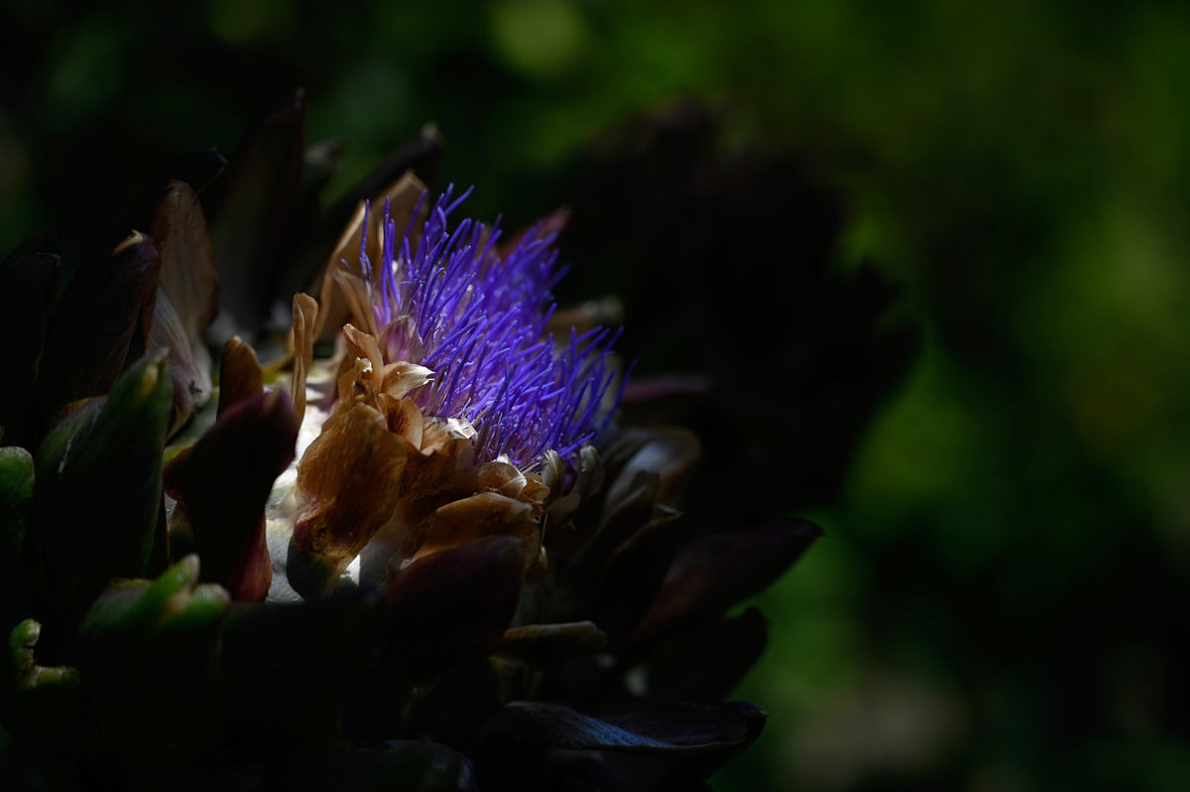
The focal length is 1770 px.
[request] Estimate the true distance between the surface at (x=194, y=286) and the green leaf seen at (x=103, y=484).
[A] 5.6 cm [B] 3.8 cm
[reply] [A] 5.6 cm
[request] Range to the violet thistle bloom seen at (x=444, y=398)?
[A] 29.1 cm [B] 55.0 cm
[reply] [A] 29.1 cm
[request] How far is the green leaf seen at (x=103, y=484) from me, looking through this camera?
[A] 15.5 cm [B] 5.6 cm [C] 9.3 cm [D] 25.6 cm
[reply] [D] 25.6 cm
